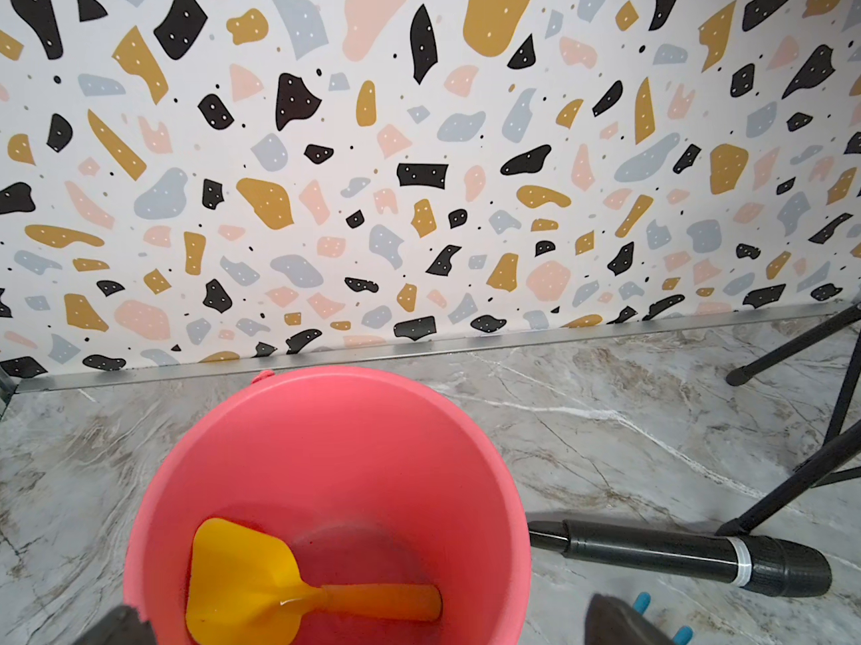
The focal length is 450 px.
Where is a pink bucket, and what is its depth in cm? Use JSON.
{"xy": [340, 438], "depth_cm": 34.2}
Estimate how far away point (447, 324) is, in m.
0.592
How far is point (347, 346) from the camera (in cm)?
59.1
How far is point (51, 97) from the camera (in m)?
0.364
